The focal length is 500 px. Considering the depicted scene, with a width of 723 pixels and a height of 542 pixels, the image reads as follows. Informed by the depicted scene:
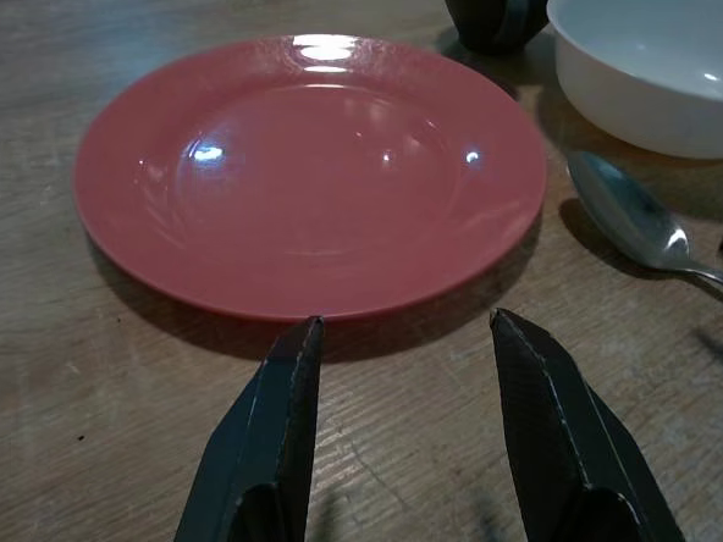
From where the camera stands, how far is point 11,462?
0.485 ft

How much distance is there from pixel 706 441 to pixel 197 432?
15.9cm

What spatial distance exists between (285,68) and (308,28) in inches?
3.76

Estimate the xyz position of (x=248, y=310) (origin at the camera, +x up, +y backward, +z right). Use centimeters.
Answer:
(-1.3, -16.3, -3.7)

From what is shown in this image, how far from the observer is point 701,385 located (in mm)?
168

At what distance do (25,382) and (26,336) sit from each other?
20 millimetres

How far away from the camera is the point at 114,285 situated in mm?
194

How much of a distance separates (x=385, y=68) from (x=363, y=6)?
13.8 cm

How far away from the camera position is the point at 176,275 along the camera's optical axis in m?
0.171

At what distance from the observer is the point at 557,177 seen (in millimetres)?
246

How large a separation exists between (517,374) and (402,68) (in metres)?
0.228

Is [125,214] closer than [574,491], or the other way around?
[574,491]

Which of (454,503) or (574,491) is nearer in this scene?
(574,491)

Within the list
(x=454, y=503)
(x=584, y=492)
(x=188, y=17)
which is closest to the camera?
(x=584, y=492)

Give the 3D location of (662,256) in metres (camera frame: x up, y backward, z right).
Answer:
(0.006, -0.199, 0.122)

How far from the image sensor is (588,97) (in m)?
0.242

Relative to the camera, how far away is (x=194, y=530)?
0.201ft

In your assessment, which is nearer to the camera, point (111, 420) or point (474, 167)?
point (111, 420)

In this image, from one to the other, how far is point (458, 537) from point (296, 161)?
0.170m

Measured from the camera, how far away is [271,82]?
10.85 inches

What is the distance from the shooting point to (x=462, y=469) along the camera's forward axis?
0.151 metres

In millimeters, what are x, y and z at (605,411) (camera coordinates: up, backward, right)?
(-21, -74, 37)

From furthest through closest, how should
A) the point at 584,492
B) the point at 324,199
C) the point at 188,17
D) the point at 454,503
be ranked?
the point at 188,17 > the point at 324,199 > the point at 454,503 > the point at 584,492
